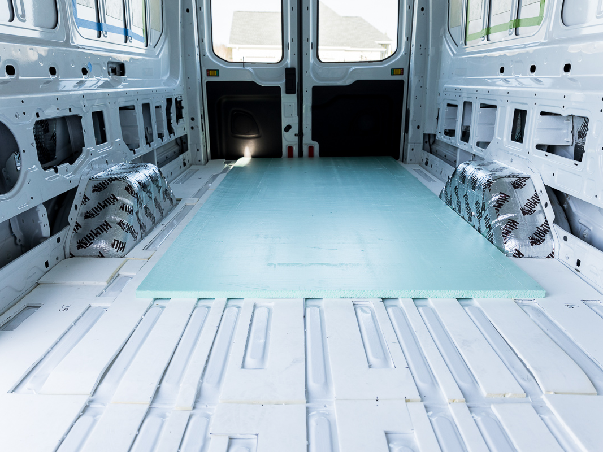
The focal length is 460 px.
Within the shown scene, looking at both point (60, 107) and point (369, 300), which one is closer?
point (369, 300)

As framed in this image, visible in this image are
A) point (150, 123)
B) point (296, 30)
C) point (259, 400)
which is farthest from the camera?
point (296, 30)

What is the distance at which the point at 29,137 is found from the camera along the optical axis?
2571mm

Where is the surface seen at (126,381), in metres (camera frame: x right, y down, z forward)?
(-0.67, 0.59, 1.75)

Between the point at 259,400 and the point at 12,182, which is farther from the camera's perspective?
the point at 12,182

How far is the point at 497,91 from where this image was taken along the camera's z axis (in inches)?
148

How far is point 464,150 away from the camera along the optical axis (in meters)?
4.69

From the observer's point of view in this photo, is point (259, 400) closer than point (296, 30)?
Yes

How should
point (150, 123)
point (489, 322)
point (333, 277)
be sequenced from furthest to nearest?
1. point (150, 123)
2. point (333, 277)
3. point (489, 322)

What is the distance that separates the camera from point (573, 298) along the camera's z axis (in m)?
2.39

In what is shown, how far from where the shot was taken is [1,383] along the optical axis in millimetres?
1755

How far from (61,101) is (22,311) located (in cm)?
135

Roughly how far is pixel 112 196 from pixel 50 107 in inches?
26.1

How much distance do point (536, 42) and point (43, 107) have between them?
3.25m

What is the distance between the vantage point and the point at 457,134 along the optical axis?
4.70 m

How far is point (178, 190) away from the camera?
15.3 ft

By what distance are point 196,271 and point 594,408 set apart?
199cm

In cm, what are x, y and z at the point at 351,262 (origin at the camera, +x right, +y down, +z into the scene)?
(30, 22, 280)

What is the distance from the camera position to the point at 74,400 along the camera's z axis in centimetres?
166

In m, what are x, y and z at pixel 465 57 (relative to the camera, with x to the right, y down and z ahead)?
(1.63, -1.68, 4.57)

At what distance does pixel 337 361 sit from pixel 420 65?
16.3ft

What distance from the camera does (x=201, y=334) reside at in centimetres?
206

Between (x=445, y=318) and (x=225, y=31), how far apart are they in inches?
200
